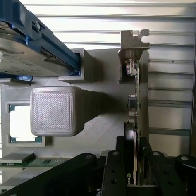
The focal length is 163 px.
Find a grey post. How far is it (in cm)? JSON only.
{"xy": [54, 111], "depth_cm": 9.1}
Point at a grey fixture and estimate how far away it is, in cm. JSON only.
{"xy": [101, 117], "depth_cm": 23.2}
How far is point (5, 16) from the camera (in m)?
0.081
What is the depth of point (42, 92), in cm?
9.1
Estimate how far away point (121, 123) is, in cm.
22.9
